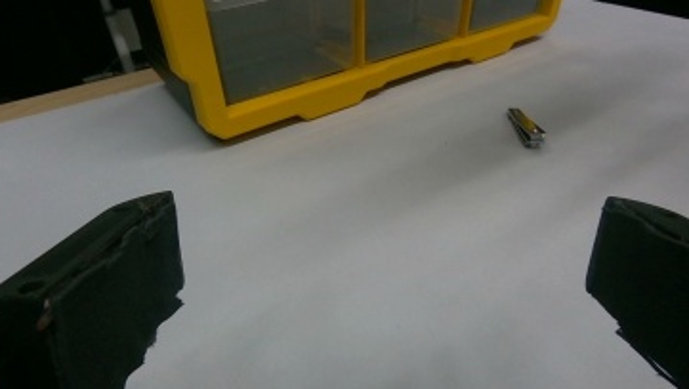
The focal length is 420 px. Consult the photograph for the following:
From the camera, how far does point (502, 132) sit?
306 mm

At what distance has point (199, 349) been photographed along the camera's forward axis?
174 millimetres

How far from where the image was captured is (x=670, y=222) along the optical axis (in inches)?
2.92

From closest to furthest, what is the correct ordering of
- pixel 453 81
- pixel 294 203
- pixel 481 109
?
pixel 294 203 < pixel 481 109 < pixel 453 81

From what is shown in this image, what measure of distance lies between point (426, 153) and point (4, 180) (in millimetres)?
280

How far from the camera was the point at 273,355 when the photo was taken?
0.565ft

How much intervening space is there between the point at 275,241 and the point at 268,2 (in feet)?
0.519

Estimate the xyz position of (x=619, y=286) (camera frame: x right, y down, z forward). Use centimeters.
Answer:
(5.5, 1.8, 8.2)

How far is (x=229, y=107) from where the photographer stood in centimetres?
29.0

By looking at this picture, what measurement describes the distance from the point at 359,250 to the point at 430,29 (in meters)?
0.240

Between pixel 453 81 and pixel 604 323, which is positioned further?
pixel 453 81

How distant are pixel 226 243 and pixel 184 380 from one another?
0.247 ft

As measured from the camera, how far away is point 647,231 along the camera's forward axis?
74 millimetres

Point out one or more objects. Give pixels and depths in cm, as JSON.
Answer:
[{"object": "small metal nail clipper", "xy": [525, 128], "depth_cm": 28.9}]

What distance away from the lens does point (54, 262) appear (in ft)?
0.202

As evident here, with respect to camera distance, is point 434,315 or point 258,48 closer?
point 434,315

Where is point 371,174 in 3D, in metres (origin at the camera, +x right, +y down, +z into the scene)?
(0.017, -0.013, 0.268)

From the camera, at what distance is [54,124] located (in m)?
0.326
